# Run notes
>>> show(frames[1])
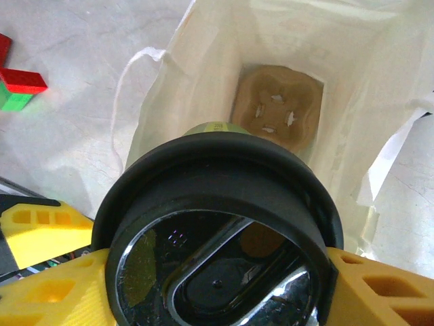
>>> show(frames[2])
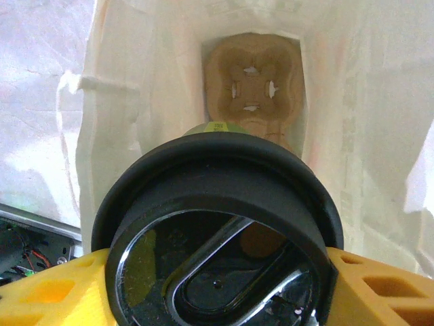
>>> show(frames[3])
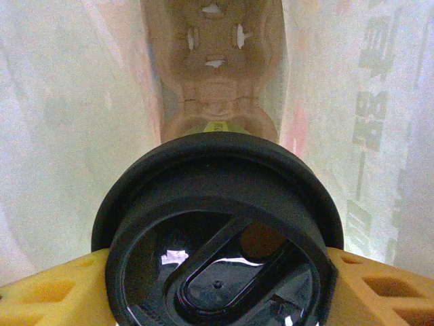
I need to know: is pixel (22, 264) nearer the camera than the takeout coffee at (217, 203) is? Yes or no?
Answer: no
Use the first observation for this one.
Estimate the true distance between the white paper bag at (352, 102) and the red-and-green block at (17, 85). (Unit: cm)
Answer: approximately 46 centimetres
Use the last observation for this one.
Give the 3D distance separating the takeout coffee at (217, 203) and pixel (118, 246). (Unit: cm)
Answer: approximately 3 centimetres
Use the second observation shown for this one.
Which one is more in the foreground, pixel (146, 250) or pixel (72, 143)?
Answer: pixel (146, 250)
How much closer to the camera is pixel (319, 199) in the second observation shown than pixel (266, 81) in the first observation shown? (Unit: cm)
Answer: 27 centimetres
